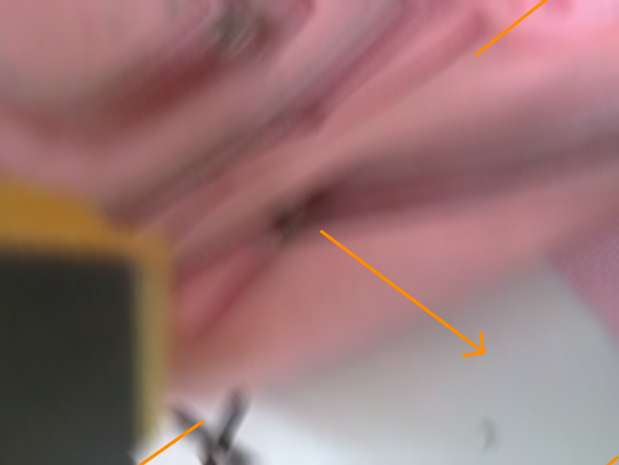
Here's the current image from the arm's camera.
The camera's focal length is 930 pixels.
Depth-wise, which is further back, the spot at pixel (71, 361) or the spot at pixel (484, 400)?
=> The spot at pixel (484, 400).
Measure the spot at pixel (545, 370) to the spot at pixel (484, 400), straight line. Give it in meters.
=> 0.013 m.
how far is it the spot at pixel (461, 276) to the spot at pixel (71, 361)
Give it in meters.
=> 0.078 m.
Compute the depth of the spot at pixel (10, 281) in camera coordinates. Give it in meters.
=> 0.119 m.
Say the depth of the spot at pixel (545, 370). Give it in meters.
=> 0.180 m.
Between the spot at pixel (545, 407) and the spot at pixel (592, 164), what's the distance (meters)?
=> 0.046 m.
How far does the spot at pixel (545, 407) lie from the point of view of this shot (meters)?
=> 0.177 m.
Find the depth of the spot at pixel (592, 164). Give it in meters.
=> 0.167 m.
